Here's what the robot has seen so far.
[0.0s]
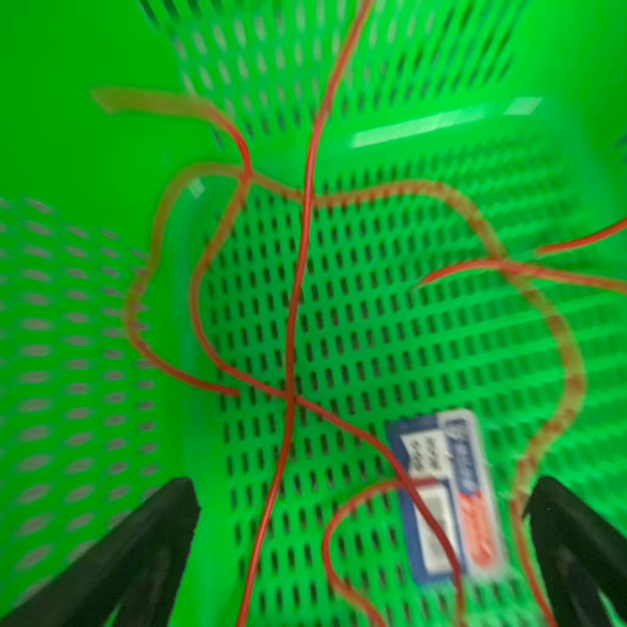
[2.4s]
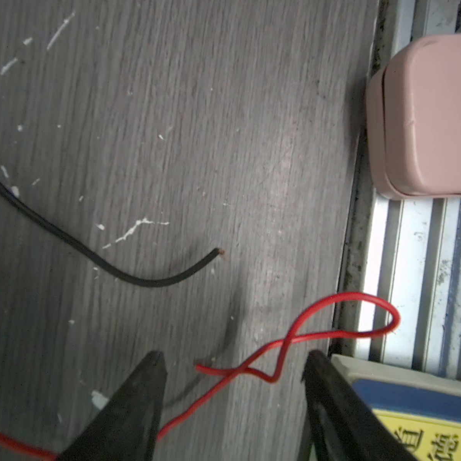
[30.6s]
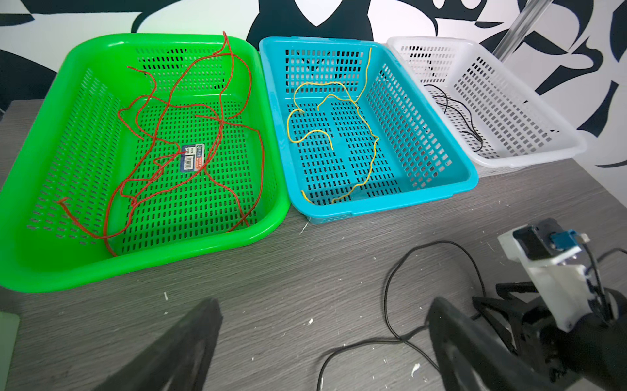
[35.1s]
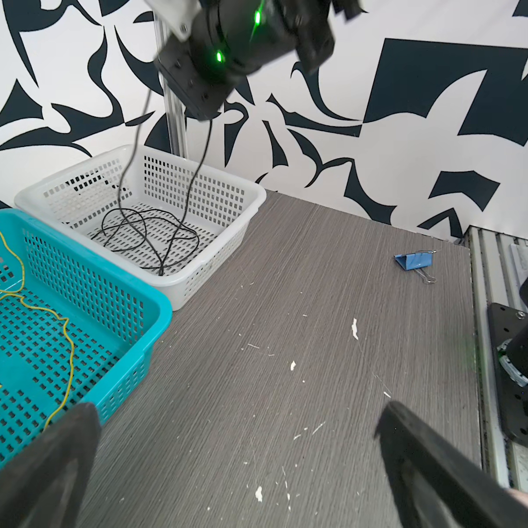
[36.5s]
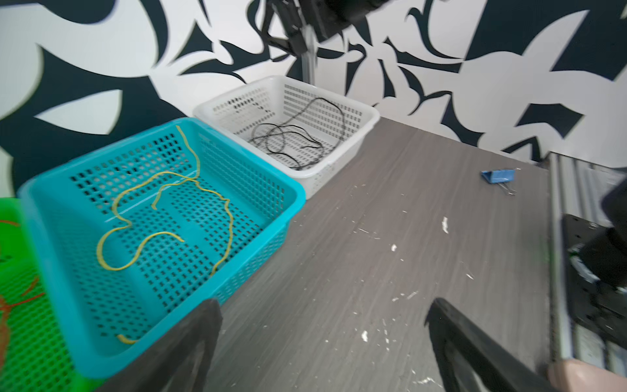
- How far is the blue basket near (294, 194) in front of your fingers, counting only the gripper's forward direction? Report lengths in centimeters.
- The blue basket near (294, 194): 22 centimetres.
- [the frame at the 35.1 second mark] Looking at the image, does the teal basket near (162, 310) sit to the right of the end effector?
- no
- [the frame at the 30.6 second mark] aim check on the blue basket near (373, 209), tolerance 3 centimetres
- no
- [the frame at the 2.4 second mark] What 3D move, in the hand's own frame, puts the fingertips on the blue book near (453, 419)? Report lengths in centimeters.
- Looks like 11 centimetres right, 6 centimetres down and 1 centimetre forward.
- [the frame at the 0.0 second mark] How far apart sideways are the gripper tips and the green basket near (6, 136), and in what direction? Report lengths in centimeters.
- Roughly 10 centimetres left for the green basket near (6, 136).
